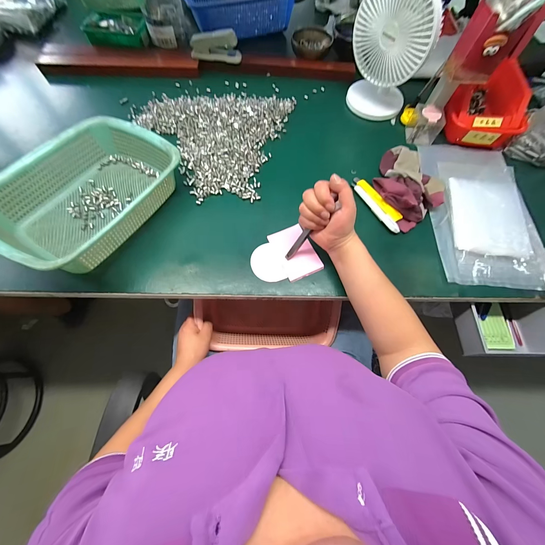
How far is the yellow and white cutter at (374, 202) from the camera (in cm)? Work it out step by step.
Edges: (353, 181), (399, 226)
Actual span across the view ≈ 12.8 cm
Span in pixels = √((399 - 353)² + (226 - 181)²) = 64 px
Focal length ≈ 250 px
Distance = focal length × actual span / span in pixels = 250 × 12.8 / 64 = 50.0 cm
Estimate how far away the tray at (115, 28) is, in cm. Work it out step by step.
Edges: (81, 29), (147, 29)
Actual span across the view ≈ 17.7 cm
Span in pixels = 147 - 81 = 66 px
Distance = focal length × actual span / span in pixels = 250 × 17.7 / 66 = 67.0 cm
